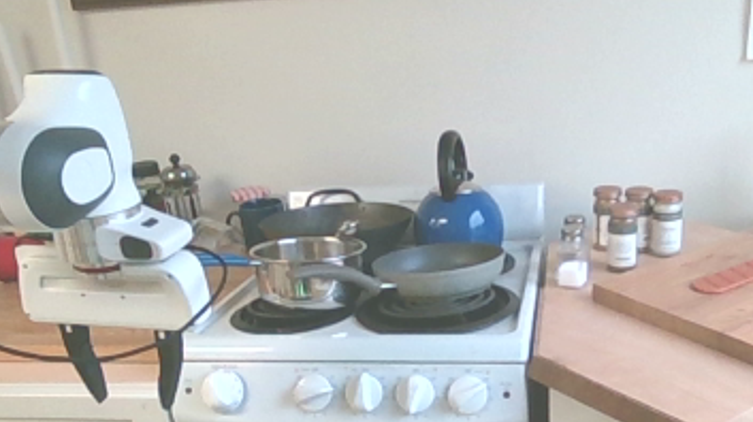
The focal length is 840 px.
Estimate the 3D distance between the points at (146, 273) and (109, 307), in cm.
6.6
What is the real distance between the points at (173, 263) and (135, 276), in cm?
4.6
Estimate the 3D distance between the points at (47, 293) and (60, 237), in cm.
9.1
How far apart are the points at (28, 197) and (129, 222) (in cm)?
13.5
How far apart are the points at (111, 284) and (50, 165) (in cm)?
18.2
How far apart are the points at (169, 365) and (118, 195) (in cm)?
18.5
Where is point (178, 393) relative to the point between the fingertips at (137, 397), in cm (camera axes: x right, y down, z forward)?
4.7, -0.6, -1.0
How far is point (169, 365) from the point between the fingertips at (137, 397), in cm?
7.5
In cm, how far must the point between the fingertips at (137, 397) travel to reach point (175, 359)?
7.6
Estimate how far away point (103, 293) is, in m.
0.84
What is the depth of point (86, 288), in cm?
84.6
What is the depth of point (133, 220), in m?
0.81
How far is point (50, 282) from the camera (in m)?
0.86
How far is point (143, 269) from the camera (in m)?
0.81
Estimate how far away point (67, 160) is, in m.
0.69
